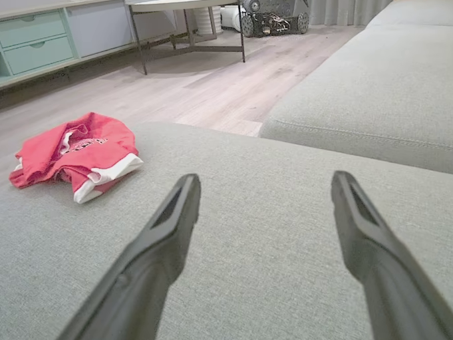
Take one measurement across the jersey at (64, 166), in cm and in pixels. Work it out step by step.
True span ~ 17.7 cm
Opposite edges: (19, 188), (134, 135)
Span in the image = sqrt((134 - 19)**2 + (188 - 135)**2) = 127 px
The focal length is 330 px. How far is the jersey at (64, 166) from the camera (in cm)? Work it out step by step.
Distance = focal length * true span / span in the image = 330 * 17.7 / 127 = 46.0 cm
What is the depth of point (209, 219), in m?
0.36
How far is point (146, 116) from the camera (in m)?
1.66
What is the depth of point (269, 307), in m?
0.26
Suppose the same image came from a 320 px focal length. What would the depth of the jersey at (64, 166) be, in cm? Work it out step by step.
Distance = focal length * true span / span in the image = 320 * 17.7 / 127 = 44.6 cm
